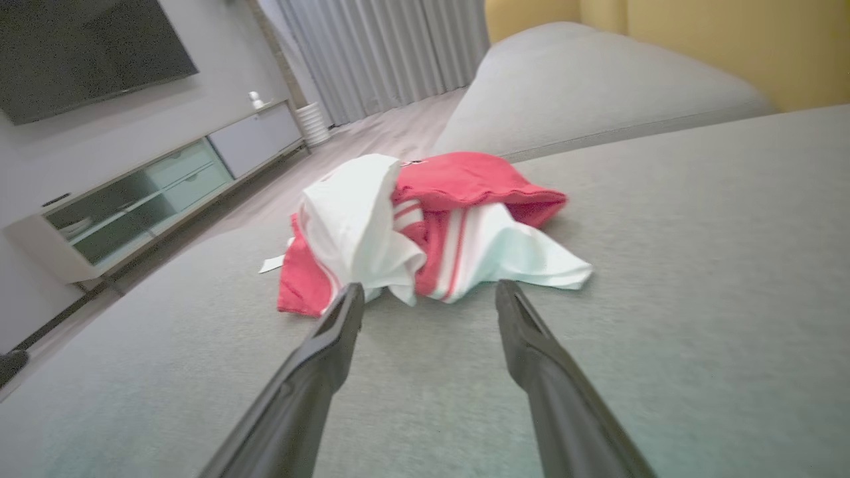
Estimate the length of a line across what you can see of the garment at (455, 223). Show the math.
Real size ≈ 20.3 cm
Edges: (293, 240), (554, 213)
Size in the image = sqrt((554 - 293)^2 + (240 - 213)^2) = 262 px
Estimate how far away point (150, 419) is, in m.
0.23
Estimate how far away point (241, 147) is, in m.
2.29
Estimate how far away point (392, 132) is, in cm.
262.5
